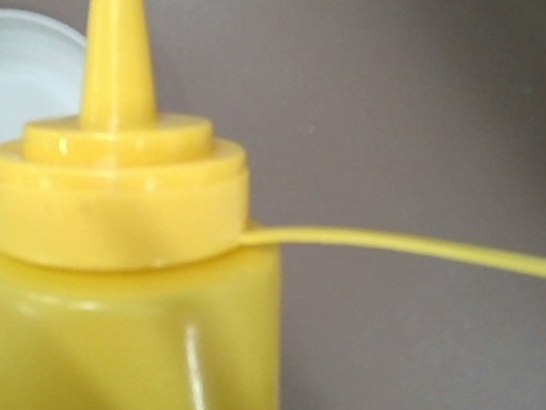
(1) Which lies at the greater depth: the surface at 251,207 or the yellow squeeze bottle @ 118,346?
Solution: The surface at 251,207.
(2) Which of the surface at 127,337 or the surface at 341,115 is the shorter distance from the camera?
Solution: The surface at 127,337.
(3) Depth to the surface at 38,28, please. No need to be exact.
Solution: ~399 millimetres.
